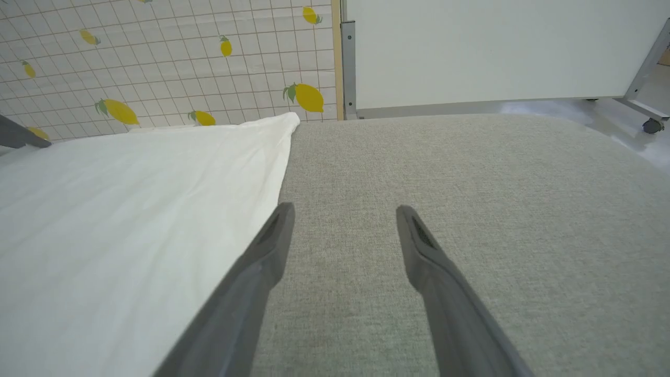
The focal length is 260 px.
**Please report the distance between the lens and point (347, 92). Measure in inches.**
36.2 in, roughly.

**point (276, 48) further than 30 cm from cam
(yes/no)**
yes

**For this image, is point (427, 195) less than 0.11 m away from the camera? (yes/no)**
no

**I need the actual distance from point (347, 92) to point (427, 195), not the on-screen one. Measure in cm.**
They're about 81.6 cm apart.

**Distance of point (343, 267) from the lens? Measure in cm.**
It's 13.6 cm away.

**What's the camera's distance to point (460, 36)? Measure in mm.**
I'd say 828 mm.

